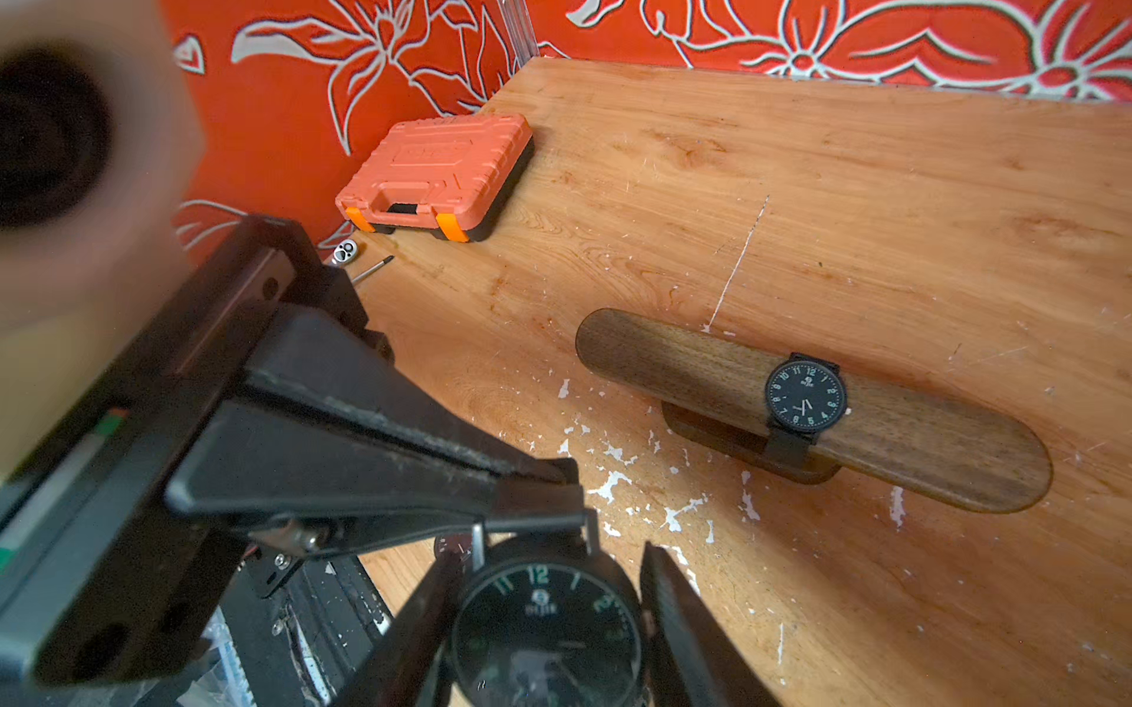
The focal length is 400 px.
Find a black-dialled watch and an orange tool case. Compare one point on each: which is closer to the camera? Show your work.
Black-dialled watch: pixel (808, 399), depth ≈ 21.7 cm
Orange tool case: pixel (438, 175), depth ≈ 48.0 cm
Comparison: 21.7 < 48.0
Closer to the camera: black-dialled watch
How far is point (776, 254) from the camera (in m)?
0.350
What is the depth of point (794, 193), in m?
0.379
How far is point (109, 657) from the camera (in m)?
0.072
